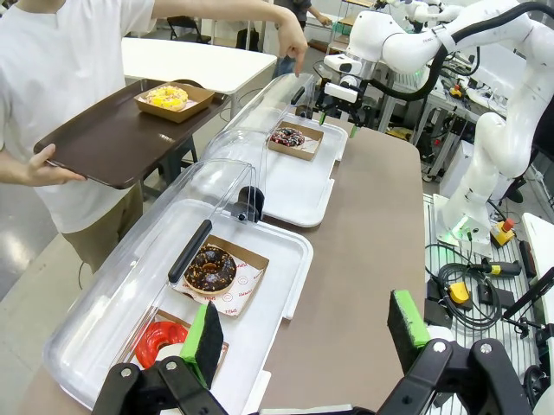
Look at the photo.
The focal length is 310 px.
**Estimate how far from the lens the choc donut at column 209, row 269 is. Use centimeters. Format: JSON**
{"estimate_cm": 50}

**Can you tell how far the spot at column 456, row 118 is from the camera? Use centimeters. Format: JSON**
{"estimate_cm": 181}

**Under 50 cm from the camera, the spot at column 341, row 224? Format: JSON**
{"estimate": false}

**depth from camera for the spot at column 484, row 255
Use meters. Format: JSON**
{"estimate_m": 0.79}

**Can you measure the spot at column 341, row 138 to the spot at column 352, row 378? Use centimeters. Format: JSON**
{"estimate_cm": 65}

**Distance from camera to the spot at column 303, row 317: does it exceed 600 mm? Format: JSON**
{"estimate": false}

